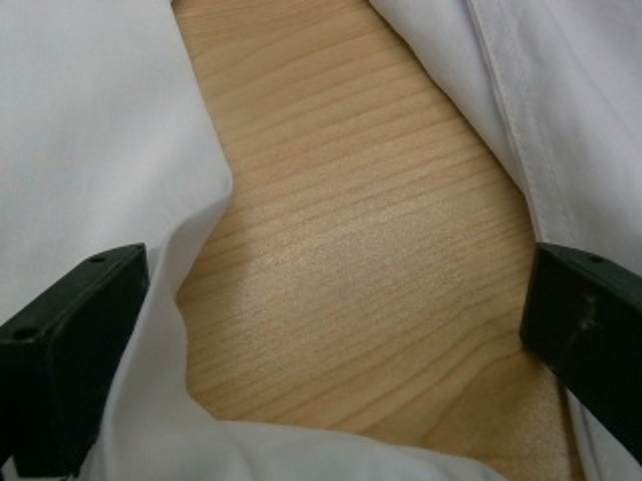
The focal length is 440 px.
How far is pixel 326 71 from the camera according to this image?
0.138m

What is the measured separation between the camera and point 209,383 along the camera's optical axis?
94 millimetres

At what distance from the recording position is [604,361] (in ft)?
0.227

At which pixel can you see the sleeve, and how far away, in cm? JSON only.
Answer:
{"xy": [19, 151], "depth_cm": 9.8}

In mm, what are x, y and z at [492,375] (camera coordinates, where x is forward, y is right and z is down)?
(98, 37, 30)

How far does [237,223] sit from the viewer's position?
0.367ft

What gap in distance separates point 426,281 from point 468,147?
0.145 feet

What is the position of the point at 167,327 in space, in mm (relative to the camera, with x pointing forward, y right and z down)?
(85, -31, 17)

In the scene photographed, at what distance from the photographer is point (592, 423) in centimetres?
8.8

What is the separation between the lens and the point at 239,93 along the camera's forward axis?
132mm

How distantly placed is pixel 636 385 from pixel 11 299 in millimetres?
108

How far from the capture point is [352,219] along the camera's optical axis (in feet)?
0.374

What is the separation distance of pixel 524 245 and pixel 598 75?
0.064 meters

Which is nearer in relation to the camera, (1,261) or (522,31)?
(1,261)

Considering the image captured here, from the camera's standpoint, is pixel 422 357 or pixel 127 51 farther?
pixel 127 51

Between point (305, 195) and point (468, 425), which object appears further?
point (305, 195)

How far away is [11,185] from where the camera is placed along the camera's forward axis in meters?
0.095
